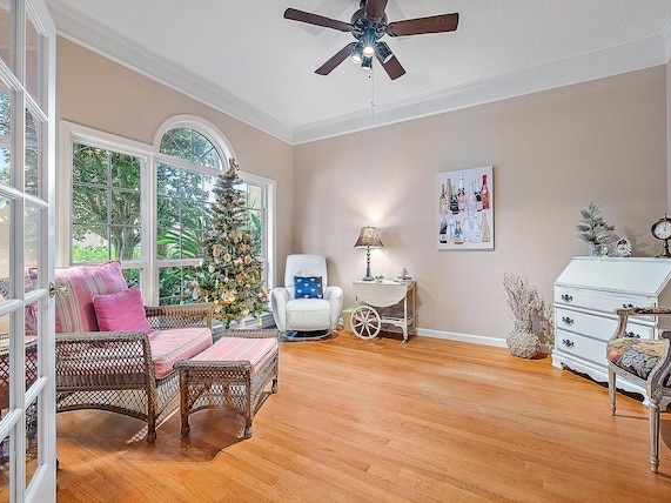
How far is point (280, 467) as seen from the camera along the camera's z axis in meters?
1.58

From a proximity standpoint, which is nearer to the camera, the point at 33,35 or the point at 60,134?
the point at 33,35

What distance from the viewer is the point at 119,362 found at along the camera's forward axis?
1.77 meters

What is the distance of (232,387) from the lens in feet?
6.72

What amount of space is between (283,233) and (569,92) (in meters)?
3.59

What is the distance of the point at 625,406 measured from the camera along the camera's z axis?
208 centimetres

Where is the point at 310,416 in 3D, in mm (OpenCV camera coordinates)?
(-154, 1056, 2034)

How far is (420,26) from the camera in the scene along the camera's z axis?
205 cm

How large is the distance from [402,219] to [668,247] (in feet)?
7.71

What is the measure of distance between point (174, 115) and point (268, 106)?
3.82ft

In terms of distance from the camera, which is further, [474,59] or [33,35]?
[474,59]

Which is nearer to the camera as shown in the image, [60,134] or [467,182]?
[60,134]

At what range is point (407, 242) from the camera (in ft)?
12.7

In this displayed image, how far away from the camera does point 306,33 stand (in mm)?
2581

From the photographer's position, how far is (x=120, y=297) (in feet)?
7.08

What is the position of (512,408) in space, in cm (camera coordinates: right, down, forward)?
(119, 105, 208)

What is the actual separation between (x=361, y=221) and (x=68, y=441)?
10.9ft

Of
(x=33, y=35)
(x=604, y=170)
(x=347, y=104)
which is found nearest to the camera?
(x=33, y=35)

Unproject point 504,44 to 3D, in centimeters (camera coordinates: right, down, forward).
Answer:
(146, -178, 268)

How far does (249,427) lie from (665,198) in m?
3.72

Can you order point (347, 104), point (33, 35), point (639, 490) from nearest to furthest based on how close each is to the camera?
point (33, 35)
point (639, 490)
point (347, 104)

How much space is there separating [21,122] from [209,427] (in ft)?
5.78

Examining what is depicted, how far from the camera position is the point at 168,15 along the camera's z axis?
243 centimetres
